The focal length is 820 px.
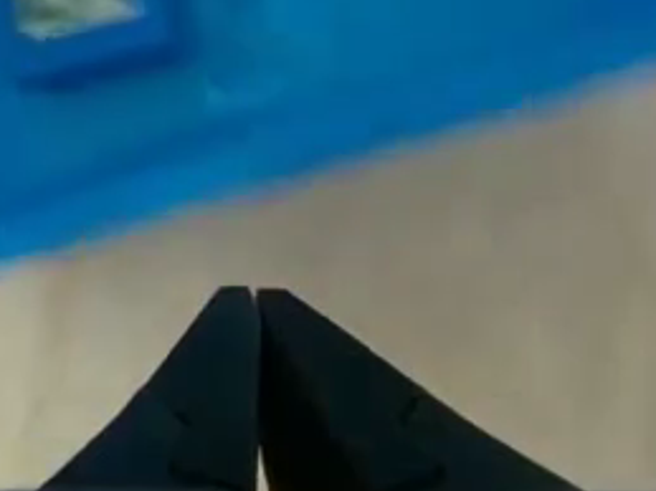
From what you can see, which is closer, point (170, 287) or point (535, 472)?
point (535, 472)

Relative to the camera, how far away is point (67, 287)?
16.8 cm

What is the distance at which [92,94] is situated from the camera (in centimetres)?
16.2

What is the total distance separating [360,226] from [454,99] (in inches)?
2.34

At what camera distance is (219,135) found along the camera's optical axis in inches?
6.39

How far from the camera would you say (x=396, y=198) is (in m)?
0.16

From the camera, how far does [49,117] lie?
0.16 metres

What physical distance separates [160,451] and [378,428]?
0.02 m

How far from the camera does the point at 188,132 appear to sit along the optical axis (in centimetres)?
16.3

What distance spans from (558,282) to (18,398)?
4.38 inches

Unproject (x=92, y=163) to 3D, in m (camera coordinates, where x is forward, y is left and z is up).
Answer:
(0.164, 0.048, 0.017)

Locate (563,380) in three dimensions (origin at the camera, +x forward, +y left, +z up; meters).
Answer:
(0.166, -0.043, -0.025)

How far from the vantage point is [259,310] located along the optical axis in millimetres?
99

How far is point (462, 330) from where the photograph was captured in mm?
166

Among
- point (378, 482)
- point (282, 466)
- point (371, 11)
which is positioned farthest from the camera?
point (371, 11)

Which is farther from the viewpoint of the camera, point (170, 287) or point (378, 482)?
point (170, 287)

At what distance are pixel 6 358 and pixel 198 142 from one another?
0.205 feet

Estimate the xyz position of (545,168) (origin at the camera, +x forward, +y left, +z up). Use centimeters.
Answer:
(16.2, -4.0, 1.5)

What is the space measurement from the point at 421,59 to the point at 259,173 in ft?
0.21

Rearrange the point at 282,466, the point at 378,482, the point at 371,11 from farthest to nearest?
1. the point at 371,11
2. the point at 282,466
3. the point at 378,482

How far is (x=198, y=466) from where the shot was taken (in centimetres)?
6.2

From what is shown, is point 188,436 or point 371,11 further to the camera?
point 371,11
